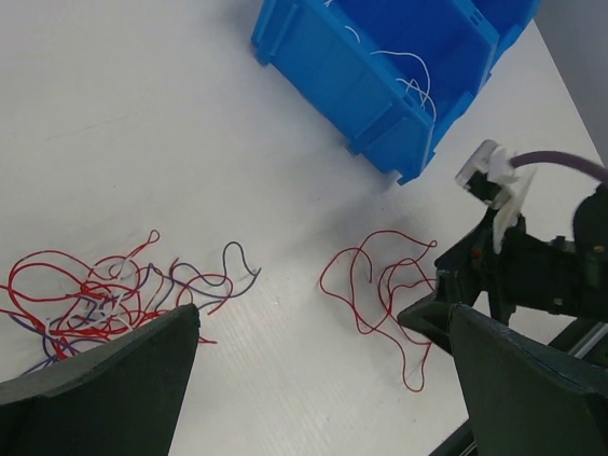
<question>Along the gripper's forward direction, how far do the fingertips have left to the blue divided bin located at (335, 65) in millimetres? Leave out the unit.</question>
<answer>314</answer>
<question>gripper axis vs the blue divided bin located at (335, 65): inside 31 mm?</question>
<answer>no</answer>
